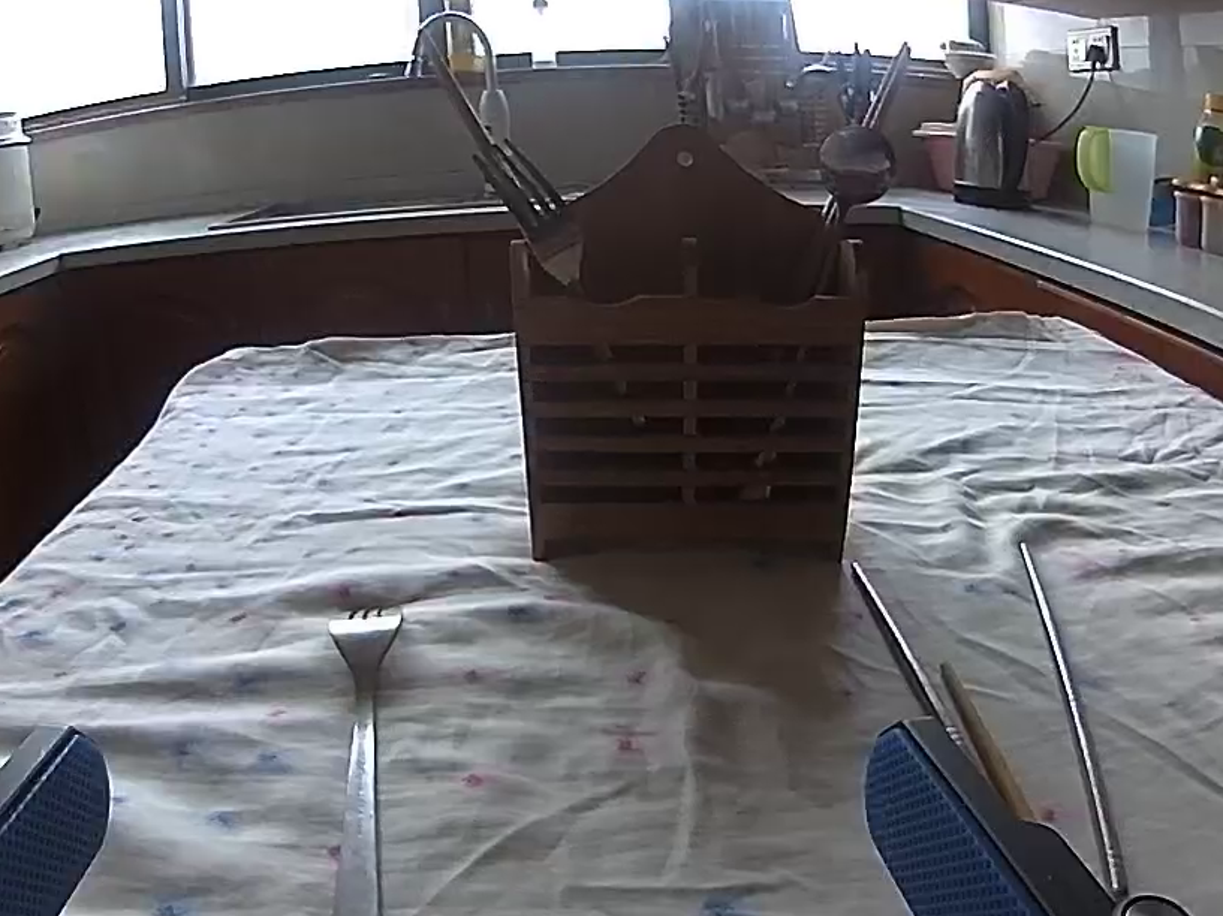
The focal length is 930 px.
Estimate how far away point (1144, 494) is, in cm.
41.0
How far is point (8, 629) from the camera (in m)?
0.36
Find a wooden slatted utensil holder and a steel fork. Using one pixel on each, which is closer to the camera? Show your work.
Wooden slatted utensil holder: at (684, 416), depth ≈ 37.7 cm
Steel fork: at (368, 632), depth ≈ 33.9 cm
Depths: 33.9 < 37.7
Closer to the camera: steel fork
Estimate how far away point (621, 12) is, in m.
1.94
